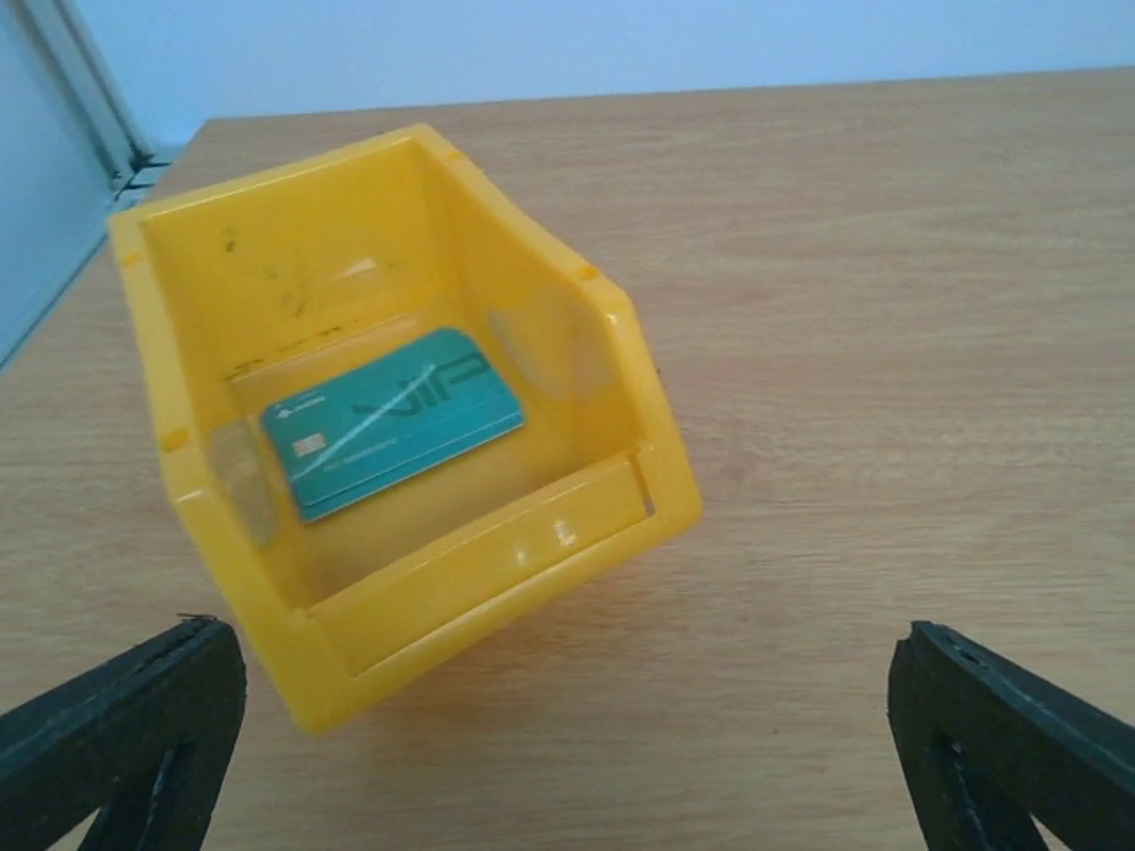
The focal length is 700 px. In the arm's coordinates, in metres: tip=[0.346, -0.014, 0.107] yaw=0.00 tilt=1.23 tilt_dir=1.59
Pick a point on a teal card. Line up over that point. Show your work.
Teal card: at (392, 417)
Going straight down, the gripper lands: below the picture
Offset right in the picture ≈ -0.072 m
Offset up in the picture ≈ 0.142 m
Picture right, in the arm's axes = (cos(yaw), sin(yaw)) = (cos(0.00), sin(0.00)) = (1.000, 0.000)
Picture up, in the arm's axes = (-sin(yaw), cos(yaw)) = (0.000, 1.000)
Move = offset right × picture right + offset up × picture up = -0.072 × (1.000, 0.000) + 0.142 × (0.000, 1.000) = (-0.072, 0.142) m
Target = tip + move = (0.346, -0.014) + (-0.072, 0.142) = (0.274, 0.128) m
Distance to move = √((-0.072)² + 0.142²) = 0.159 m
Lined up already (within 0.02 m)? 0.159 ≥ 0.02, so no
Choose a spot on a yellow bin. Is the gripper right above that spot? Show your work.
Yellow bin: at (277, 279)
Going straight down, the gripper lands: below the picture
Offset right in the picture ≈ -0.116 m
Offset up in the picture ≈ 0.181 m
Picture right, in the arm's axes = (cos(yaw), sin(yaw)) = (cos(0.00), sin(0.00)) = (1.000, 0.000)
Picture up, in the arm's axes = (-sin(yaw), cos(yaw)) = (0.000, 1.000)
Move = offset right × picture right + offset up × picture up = -0.116 × (1.000, 0.000) + 0.181 × (0.000, 1.000) = (-0.116, 0.181) m
Target = tip + move = (0.346, -0.014) + (-0.116, 0.181) = (0.230, 0.167) m
Distance to move = √((-0.116)² + 0.181²) = 0.215 m
Lined up (within 0.02 m)? 0.215 ≥ 0.02, so no
